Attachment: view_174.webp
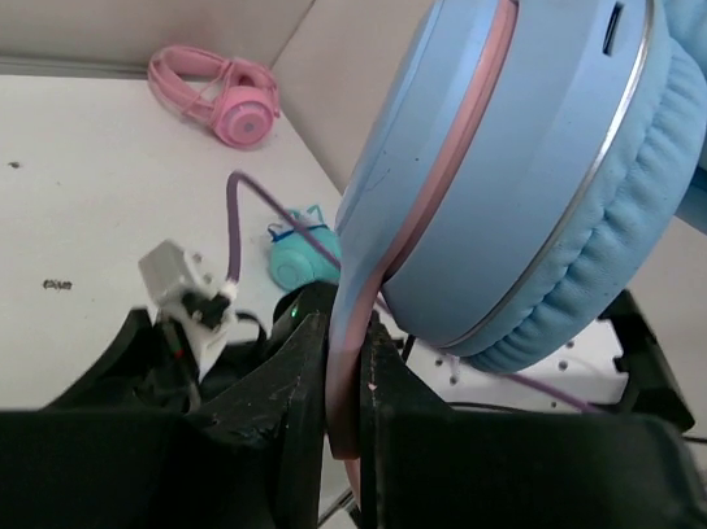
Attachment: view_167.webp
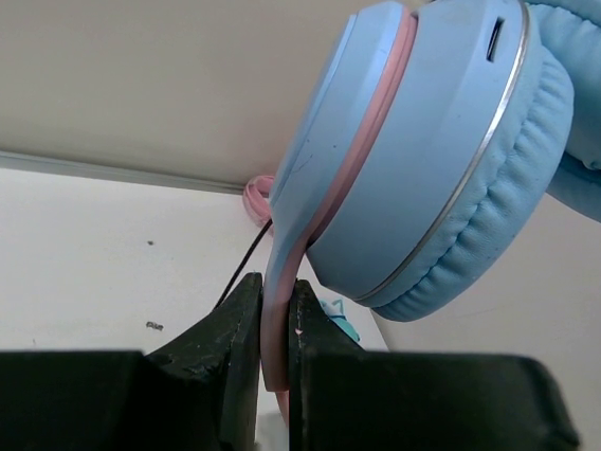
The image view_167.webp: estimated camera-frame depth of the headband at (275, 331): 12 cm
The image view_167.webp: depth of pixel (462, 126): 9 cm
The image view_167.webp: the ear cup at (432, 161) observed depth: 9 cm
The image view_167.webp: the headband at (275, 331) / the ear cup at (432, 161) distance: 7 cm
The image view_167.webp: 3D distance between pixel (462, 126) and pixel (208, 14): 65 cm
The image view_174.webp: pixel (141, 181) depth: 72 cm
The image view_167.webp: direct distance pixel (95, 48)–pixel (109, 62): 3 cm
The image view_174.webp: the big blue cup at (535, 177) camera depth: 8 cm
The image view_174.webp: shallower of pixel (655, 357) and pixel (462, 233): pixel (462, 233)
